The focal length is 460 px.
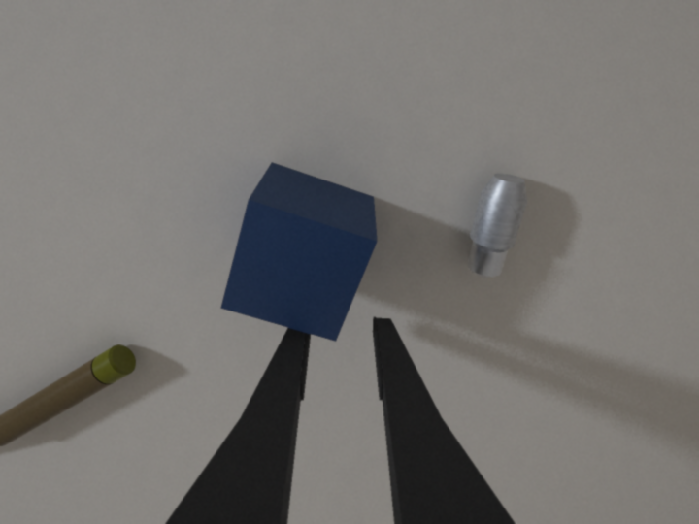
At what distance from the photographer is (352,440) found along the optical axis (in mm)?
236

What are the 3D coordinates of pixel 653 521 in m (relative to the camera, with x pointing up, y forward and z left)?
(-0.148, 0.261, -0.173)

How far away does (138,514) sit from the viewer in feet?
0.88

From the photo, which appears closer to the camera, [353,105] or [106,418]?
[353,105]

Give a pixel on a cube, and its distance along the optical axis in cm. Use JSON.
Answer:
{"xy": [301, 252], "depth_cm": 14.1}

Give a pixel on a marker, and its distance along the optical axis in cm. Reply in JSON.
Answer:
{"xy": [66, 392], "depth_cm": 20.6}

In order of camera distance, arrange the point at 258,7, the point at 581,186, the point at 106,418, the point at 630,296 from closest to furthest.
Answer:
the point at 258,7 < the point at 581,186 < the point at 630,296 < the point at 106,418

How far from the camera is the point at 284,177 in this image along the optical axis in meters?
0.16

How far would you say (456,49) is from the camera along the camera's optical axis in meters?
0.15

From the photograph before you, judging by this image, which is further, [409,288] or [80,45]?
[409,288]

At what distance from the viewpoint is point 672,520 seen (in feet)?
0.85

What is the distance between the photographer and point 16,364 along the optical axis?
0.22 metres

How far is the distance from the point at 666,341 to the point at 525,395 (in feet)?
0.21

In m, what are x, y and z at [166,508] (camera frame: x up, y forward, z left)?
(-0.142, 0.265, 0.106)

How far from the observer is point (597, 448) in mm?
235

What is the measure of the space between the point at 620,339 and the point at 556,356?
0.03m

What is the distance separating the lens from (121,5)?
147 mm

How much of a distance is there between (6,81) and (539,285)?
21.2 centimetres

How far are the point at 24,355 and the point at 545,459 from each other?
0.26 m
